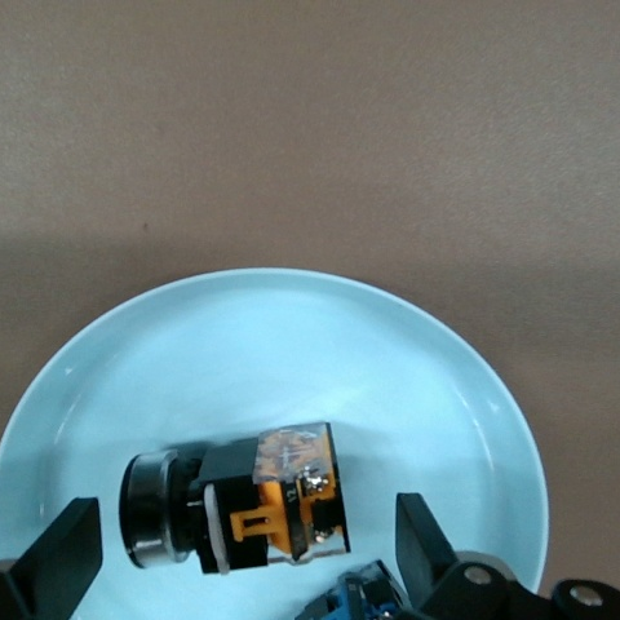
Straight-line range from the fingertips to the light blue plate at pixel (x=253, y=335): 5.6 cm.
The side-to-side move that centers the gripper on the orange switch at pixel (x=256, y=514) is 0.3 cm to the right.
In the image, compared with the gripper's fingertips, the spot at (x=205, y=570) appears lower.
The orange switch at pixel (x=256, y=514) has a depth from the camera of 14.4 cm.
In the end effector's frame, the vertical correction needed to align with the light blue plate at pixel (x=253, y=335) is 5.5 cm up.
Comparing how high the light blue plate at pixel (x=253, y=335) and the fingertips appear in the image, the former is higher.
